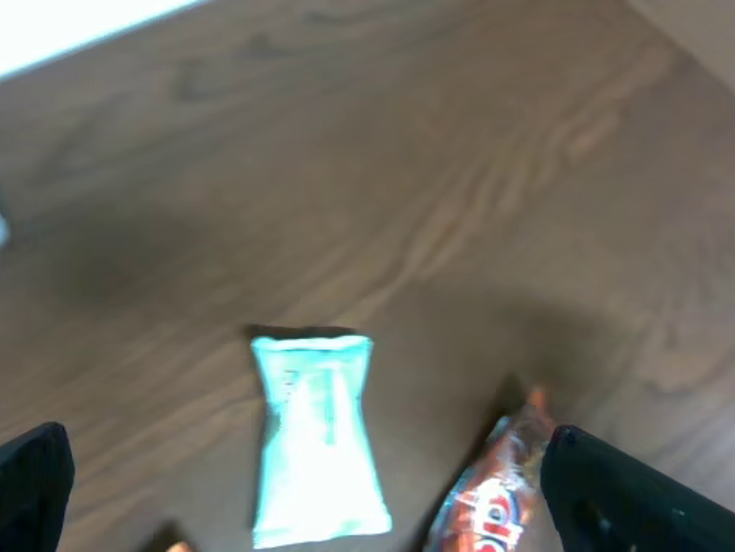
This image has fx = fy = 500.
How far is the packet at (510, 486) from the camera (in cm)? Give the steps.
Actual span ~ 4.8 cm
Endpoints: (471, 465), (535, 499)
Span in pixels = sqrt((535 - 471)**2 + (499 - 465)**2) = 72 px
Depth = focal length * actual span / span in pixels = 500 * 4.8 / 72 = 33.3 cm
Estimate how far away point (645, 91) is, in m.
0.55
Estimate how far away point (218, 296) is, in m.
0.37
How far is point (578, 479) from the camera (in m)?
0.08
